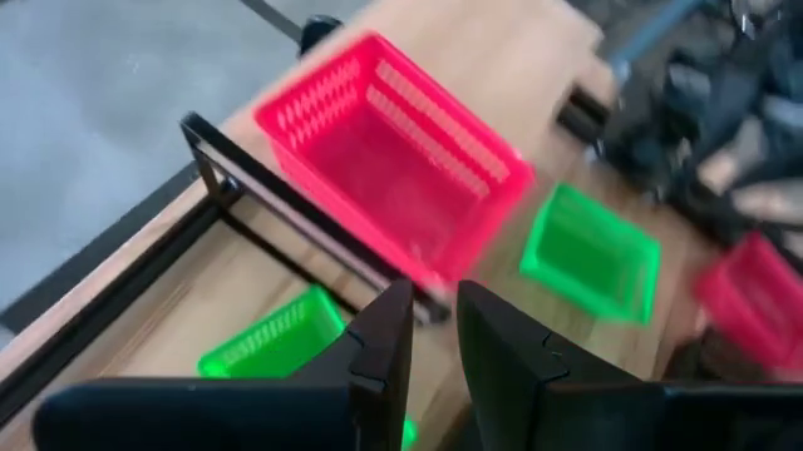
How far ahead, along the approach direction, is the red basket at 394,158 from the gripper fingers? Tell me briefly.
Around 8.6 inches forward.
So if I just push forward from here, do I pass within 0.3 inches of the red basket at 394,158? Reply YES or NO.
NO.
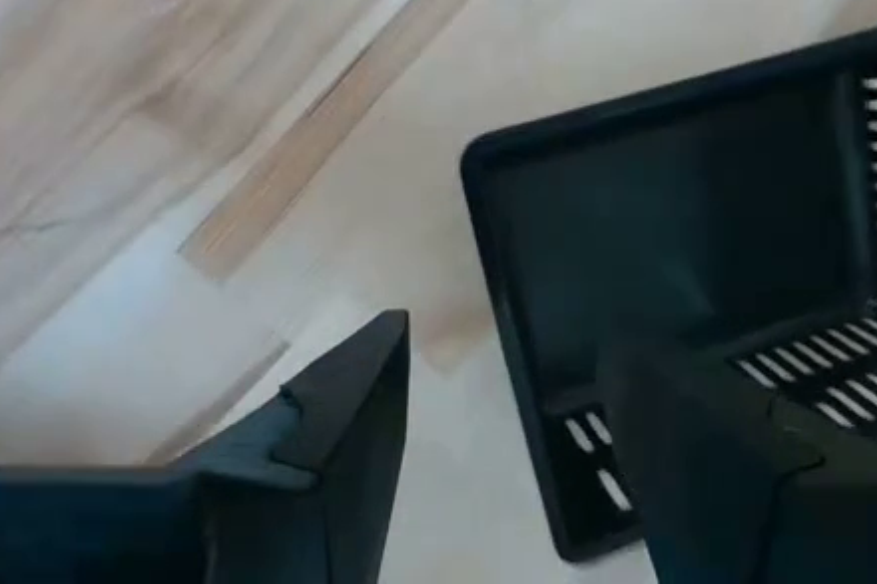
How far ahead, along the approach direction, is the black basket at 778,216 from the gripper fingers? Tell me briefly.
Around 4.4 inches forward.
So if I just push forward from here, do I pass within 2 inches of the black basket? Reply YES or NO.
NO.
